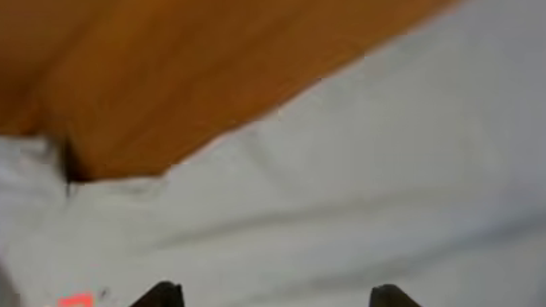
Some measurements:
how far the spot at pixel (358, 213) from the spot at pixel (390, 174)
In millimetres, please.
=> Approx. 31 millimetres
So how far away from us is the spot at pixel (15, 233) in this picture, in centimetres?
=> Approx. 51 centimetres
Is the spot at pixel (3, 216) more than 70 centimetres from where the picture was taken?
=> No
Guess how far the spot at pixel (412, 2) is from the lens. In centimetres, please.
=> Approx. 26 centimetres
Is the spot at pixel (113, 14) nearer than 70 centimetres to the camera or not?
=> Yes
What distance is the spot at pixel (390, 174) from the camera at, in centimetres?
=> Approx. 26 centimetres
